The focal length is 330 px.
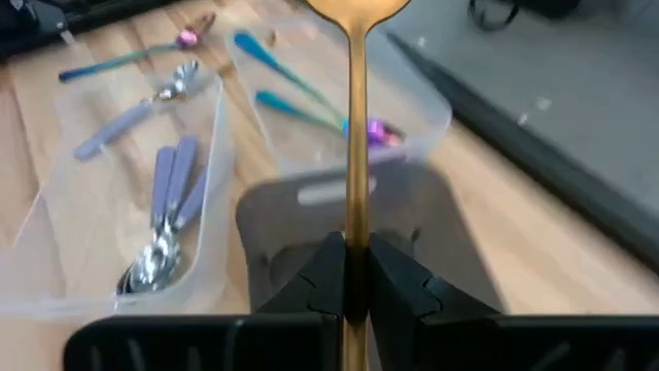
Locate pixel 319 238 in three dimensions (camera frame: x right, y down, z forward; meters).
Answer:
(-0.006, 0.043, 0.278)

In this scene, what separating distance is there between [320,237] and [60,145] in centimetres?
29.6

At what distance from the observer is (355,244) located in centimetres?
9.7

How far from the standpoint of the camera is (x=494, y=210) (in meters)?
0.302

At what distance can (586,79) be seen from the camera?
1722 mm

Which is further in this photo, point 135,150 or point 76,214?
point 135,150

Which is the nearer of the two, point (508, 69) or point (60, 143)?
point (60, 143)

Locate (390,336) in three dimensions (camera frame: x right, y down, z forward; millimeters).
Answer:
(15, 36, 79)

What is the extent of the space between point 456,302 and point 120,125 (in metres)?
0.398

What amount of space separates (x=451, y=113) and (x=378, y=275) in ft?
1.048

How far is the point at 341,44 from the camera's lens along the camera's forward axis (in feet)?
1.422

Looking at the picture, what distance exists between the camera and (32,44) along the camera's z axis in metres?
0.430

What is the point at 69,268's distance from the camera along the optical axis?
273 mm

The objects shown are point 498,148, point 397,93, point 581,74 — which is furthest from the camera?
point 581,74

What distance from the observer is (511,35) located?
1914mm

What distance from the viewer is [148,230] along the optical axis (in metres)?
0.292

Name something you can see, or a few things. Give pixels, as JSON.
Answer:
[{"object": "gold spoon", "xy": [356, 123]}]

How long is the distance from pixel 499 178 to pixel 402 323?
0.294 m
